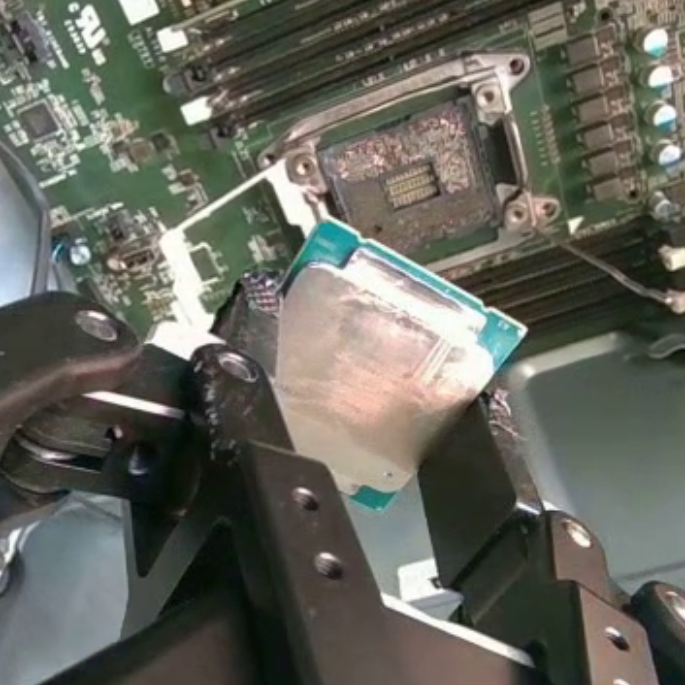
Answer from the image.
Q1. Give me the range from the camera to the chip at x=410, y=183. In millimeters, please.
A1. 292 mm

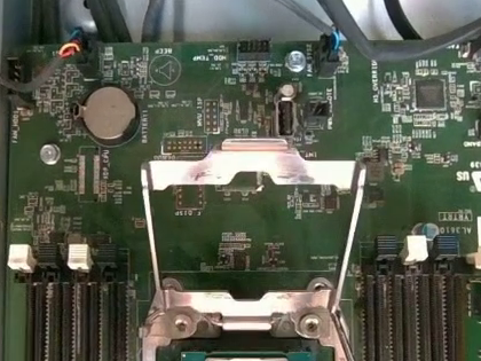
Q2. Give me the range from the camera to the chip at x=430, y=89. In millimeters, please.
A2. 174 mm

